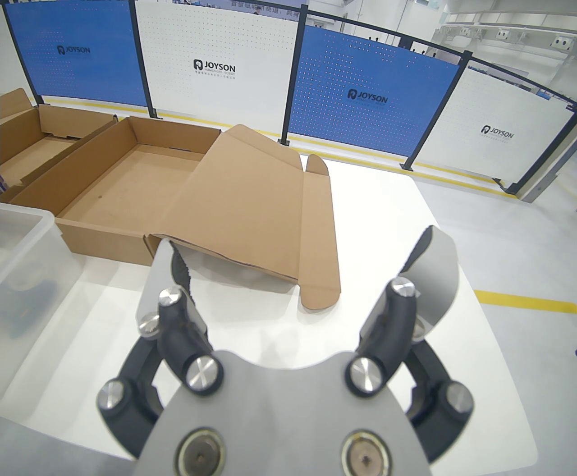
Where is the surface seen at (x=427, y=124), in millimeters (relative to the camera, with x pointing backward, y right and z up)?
(-2136, 1397, 1046)

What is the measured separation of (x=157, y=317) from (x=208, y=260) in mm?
249

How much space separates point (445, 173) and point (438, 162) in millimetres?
153

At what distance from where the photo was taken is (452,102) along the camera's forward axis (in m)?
1.956

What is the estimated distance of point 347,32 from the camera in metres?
1.807

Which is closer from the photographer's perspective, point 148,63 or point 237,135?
point 237,135

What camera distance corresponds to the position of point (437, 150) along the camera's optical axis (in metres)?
2.295

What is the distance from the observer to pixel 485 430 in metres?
0.216

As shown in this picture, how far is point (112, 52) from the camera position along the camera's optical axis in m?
1.915

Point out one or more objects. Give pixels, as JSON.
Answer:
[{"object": "clear bin", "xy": [23, 252]}]

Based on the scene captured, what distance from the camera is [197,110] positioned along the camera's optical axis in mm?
2301

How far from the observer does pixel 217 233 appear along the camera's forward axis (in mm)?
290

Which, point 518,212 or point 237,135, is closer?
point 237,135

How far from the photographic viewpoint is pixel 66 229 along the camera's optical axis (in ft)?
0.823

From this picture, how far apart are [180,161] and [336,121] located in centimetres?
213.6

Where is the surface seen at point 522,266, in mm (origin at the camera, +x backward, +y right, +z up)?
(-1489, 1727, -292)

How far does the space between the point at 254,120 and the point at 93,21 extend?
5.671ft

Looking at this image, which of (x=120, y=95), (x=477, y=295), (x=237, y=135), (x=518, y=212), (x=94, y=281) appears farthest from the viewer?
(x=120, y=95)
